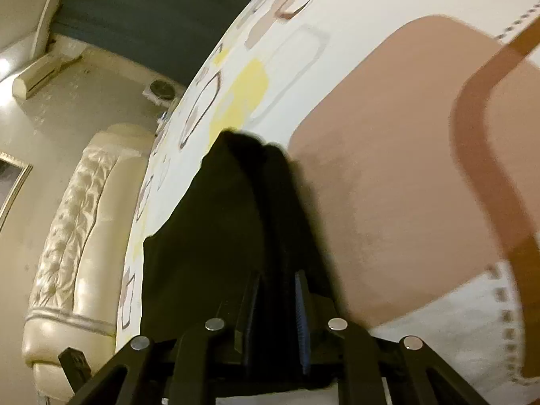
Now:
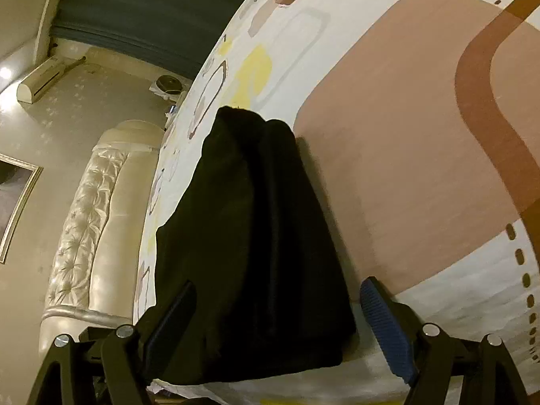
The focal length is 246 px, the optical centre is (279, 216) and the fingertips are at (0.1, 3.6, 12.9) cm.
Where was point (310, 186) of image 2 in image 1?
[302, 212]
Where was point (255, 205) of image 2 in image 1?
[259, 229]
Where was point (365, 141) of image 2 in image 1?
[361, 172]
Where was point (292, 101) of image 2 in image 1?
[287, 121]
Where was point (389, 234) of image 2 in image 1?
[379, 266]
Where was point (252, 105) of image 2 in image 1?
[247, 122]
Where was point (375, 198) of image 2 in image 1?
[368, 229]
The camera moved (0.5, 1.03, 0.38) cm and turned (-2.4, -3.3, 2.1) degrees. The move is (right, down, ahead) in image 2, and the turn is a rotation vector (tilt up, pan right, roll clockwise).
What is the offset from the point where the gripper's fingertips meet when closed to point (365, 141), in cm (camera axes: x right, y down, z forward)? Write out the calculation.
Same point in image 1: (361, 172)
Lens distortion: too large to triangulate
Estimated depth ≈ 13.7 cm
Right of the camera ≈ 5.2 cm
Down from the camera ≈ -4.5 cm
From the fingertips = (right, down, depth) − fingertips = (5.2, -4.5, 13.7) − (0.1, 3.6, 12.9) = (5.1, -8.1, 0.8) cm
Would the fingertips close on that exact spot? no
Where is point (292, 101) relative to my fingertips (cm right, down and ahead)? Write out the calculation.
Same point in image 1: (287, 121)
Lens distortion: small
With the camera's turn undone = (287, 121) rotated by (2.4, 3.3, -2.1) degrees = (298, 108)
Parallax in y = 108 − 101 = 7 px, too small to triangulate
Estimated depth ≈ 22.4 cm
Right of the camera ≈ 1.3 cm
Down from the camera ≈ -11.4 cm
From the fingertips = (right, down, depth) − fingertips = (1.3, -11.4, 22.4) − (0.1, 3.6, 12.9) = (1.2, -15.0, 9.5) cm
Would the fingertips close on that exact spot? no
